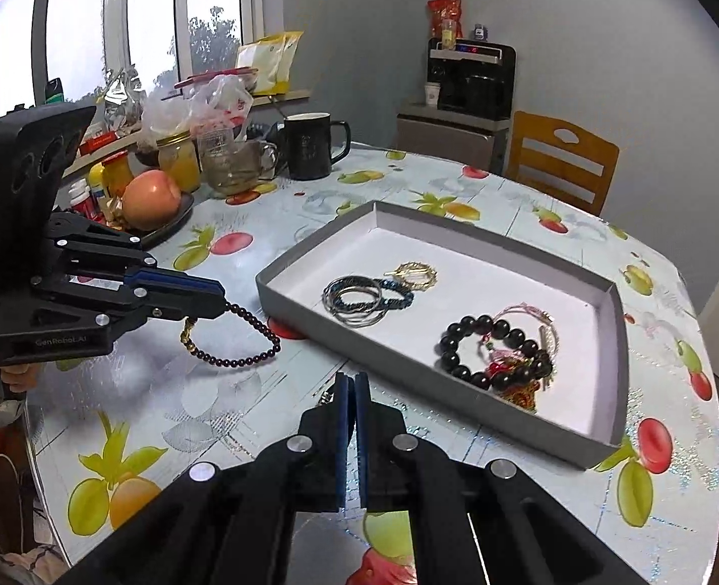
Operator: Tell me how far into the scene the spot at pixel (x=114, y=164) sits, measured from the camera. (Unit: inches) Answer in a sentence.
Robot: Seen from the camera, the spot at pixel (x=114, y=164) lies at a depth of 16.1 in.
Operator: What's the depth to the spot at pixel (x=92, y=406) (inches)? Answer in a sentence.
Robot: Relative to the camera, the spot at pixel (x=92, y=406) sits at a depth of 6.7 in.
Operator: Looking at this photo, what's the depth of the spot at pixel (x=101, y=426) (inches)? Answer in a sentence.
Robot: The spot at pixel (x=101, y=426) appears at a camera distance of 6.3 in.
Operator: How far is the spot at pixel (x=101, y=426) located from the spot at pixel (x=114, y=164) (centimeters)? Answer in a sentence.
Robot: In the real scene, the spot at pixel (x=101, y=426) and the spot at pixel (x=114, y=164) are separated by 49.7 cm, point to point.
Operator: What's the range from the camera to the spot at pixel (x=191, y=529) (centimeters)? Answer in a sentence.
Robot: The spot at pixel (x=191, y=529) is at a depth of 4.3 cm.
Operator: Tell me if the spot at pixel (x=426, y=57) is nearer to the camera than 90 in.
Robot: yes
